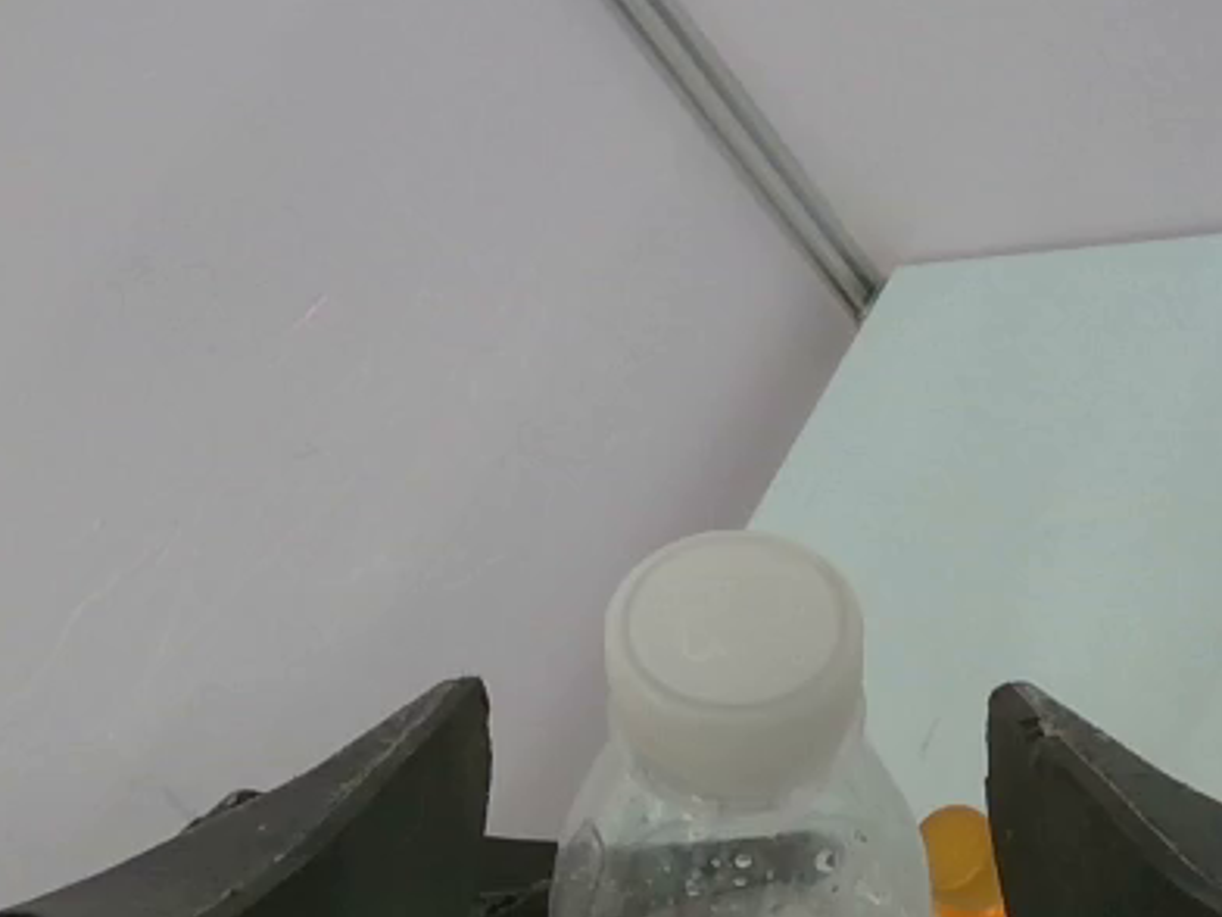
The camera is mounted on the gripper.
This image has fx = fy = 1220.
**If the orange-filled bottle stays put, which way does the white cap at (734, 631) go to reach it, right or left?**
Right.

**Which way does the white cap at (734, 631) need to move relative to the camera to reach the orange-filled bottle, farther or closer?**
Farther.

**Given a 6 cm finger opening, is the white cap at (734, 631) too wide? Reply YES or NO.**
NO.

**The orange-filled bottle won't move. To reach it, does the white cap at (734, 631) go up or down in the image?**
Down.

